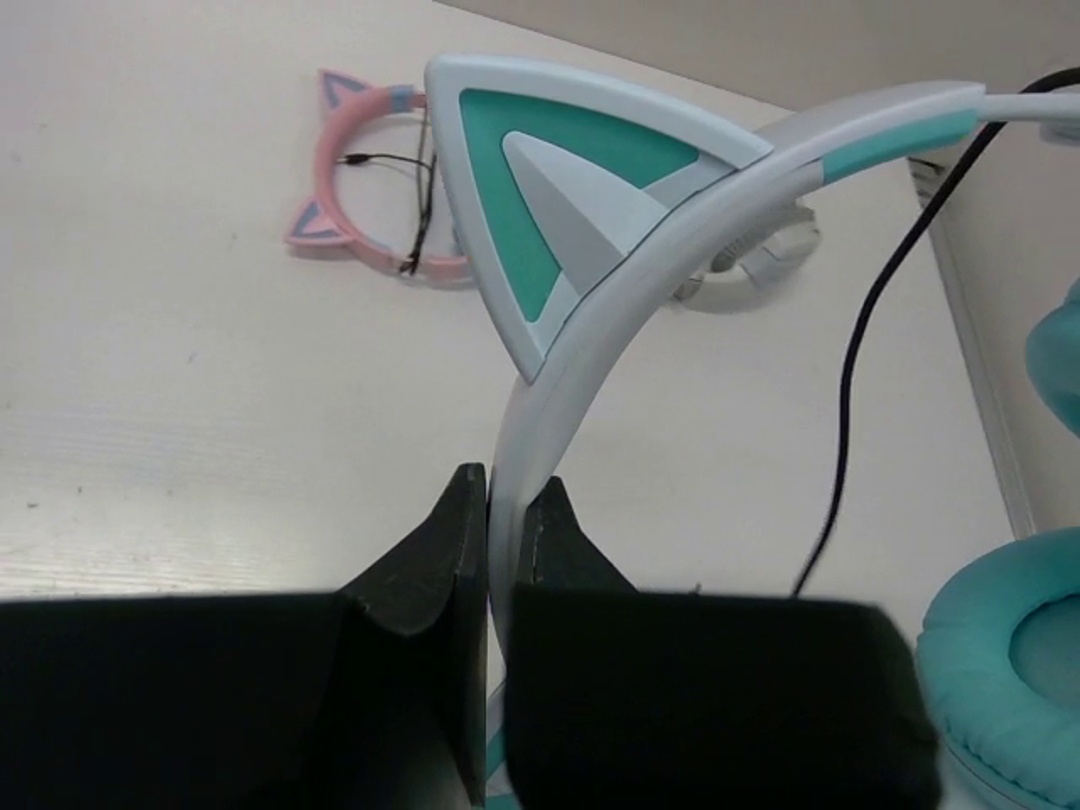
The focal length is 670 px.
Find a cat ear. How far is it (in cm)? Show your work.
Pixel: (549, 186)
Edge pixels: (448, 56), (634, 247)
Size in the image = √((634 − 448)² + (247 − 56)²) = 267 px
Real size ≈ 4.1 cm
Depth = focal length × real size ÷ size in the image = 670 × 4.1 ÷ 267 = 10.3 cm
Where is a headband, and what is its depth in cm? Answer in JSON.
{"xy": [557, 363], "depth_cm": 11.4}
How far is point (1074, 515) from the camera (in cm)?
69.7
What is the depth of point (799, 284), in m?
0.71
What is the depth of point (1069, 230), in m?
0.75
